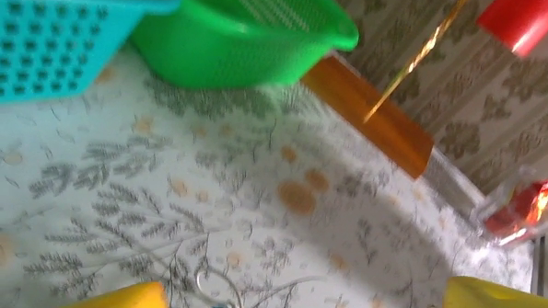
Input: Pushing the teal basket at x=75, y=0 from its left side in the image, would it travel toward the edge or the middle of the photo?
Output: the middle
Input: To hide the part of the teal basket at x=75, y=0, which half of the photo should you cover, the left or right?
Output: left
